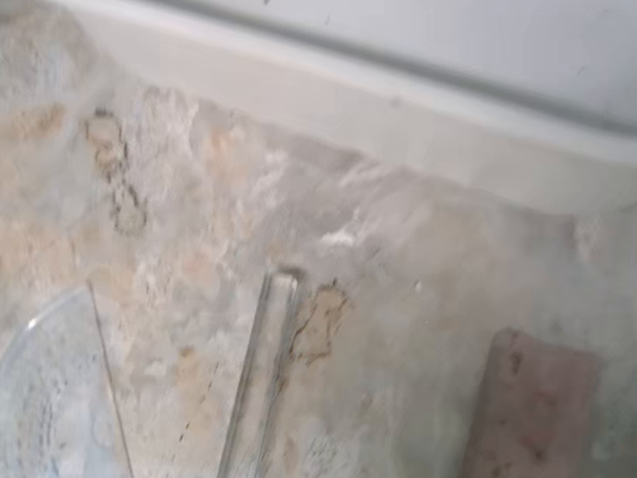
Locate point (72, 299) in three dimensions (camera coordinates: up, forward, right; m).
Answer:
(-0.022, 0.193, -0.096)

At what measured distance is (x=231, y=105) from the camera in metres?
0.194

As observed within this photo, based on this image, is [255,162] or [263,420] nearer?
[263,420]

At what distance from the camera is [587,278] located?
0.176 m

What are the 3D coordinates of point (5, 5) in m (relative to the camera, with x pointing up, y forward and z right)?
(0.099, 0.234, -0.144)

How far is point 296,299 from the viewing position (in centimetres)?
18.4

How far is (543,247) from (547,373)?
0.038 metres

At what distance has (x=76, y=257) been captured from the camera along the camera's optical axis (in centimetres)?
19.8

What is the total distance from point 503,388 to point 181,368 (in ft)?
0.356

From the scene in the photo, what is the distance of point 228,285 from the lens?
18.8 cm

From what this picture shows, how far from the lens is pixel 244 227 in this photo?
0.634 feet

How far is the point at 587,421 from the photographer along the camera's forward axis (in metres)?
0.165

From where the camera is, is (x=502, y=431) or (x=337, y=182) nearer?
(x=502, y=431)

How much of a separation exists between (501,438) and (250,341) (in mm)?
86

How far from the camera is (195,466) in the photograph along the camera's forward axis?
0.565 feet

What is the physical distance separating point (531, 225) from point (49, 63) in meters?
0.204

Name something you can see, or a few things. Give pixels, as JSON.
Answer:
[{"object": "clear straight ruler", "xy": [242, 453]}, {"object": "storage box", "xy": [320, 88]}]
